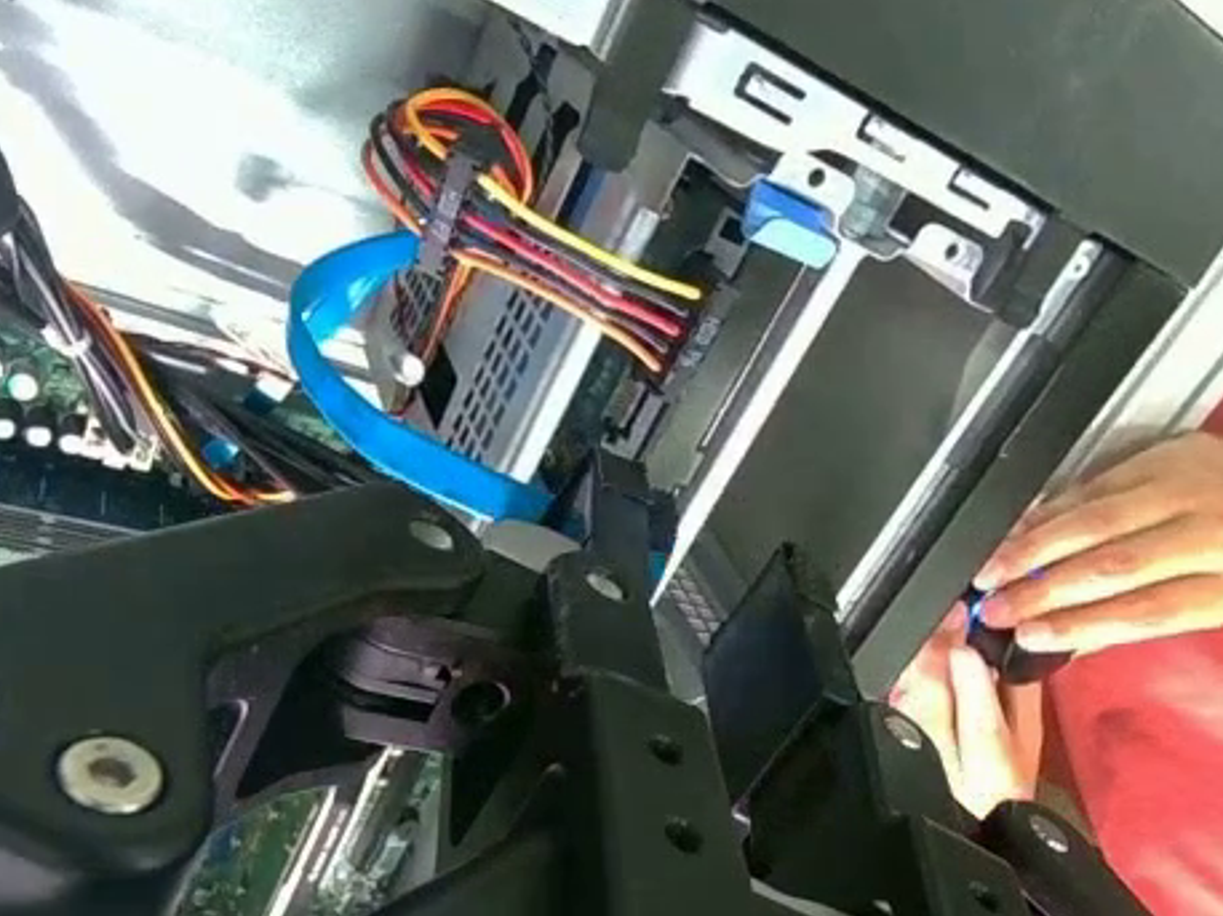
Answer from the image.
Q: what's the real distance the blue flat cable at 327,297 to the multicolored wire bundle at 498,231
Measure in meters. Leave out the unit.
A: 0.032
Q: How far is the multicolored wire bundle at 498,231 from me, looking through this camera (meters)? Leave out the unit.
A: 0.184
